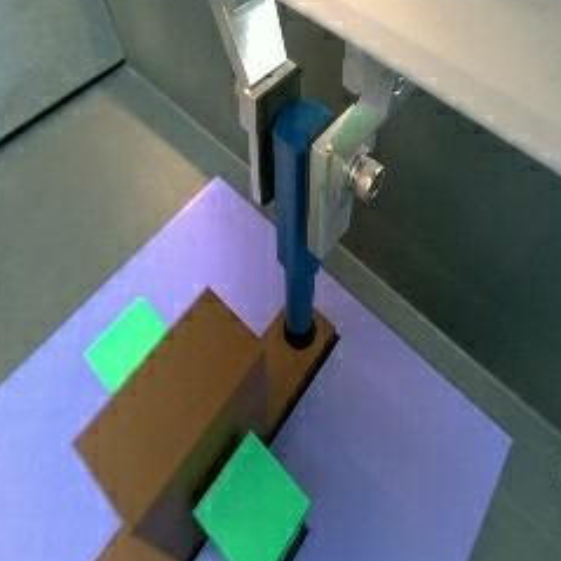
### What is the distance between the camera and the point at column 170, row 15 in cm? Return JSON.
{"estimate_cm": 34.6}

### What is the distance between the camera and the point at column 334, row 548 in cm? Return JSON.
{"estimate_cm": 17.2}

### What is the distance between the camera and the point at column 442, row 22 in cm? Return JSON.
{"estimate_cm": 6.4}

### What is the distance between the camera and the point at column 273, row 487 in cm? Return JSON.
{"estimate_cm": 13.3}

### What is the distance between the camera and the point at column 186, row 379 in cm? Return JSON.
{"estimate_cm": 12.4}

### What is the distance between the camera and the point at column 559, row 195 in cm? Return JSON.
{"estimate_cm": 20.0}

